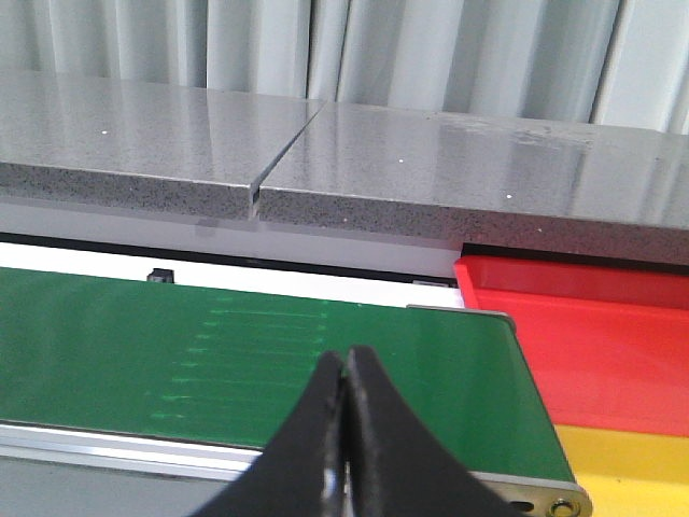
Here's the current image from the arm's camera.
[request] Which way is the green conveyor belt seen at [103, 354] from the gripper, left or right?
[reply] Left for the green conveyor belt seen at [103, 354].
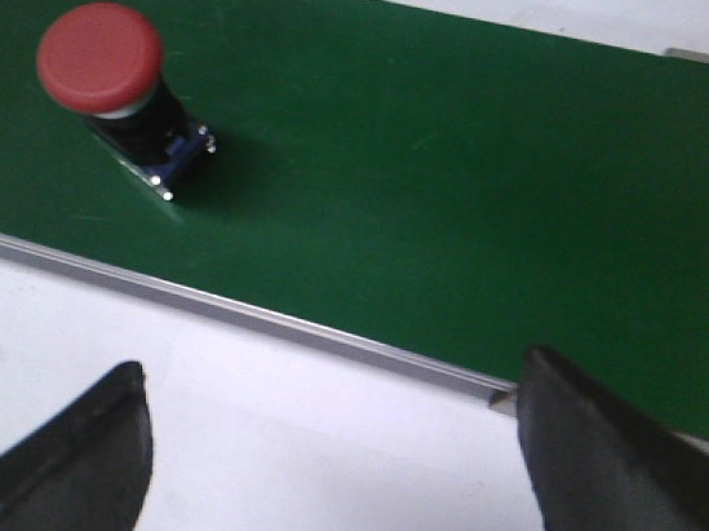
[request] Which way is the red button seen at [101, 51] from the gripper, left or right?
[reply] Left for the red button seen at [101, 51].
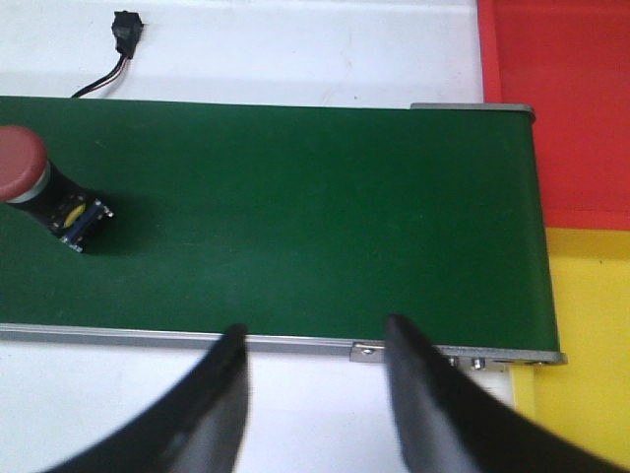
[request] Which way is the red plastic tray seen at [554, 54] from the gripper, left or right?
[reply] Right for the red plastic tray seen at [554, 54].
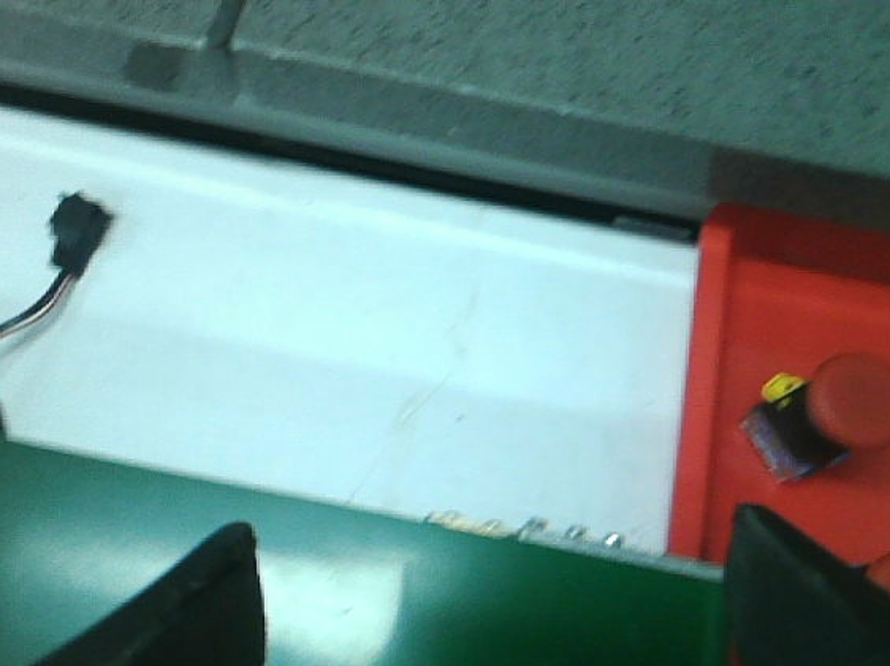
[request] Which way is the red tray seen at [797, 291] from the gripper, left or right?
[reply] Right for the red tray seen at [797, 291].
